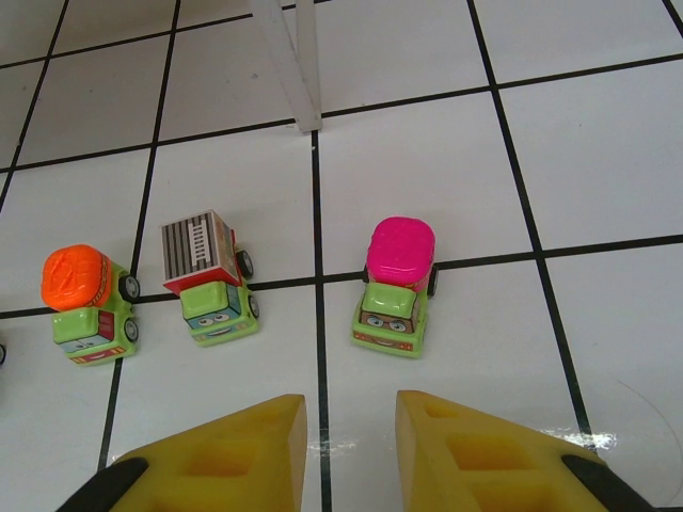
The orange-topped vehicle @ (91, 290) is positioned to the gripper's left.
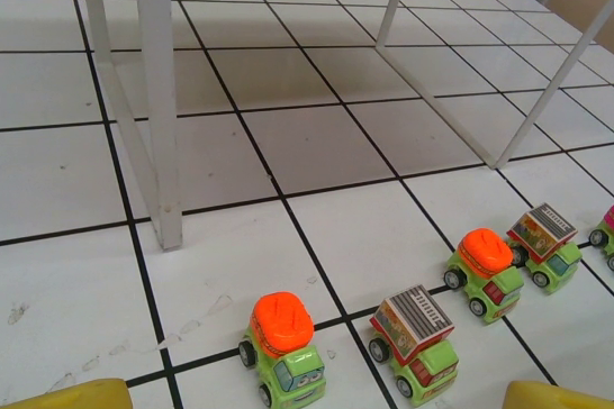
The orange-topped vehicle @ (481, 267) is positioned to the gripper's right.
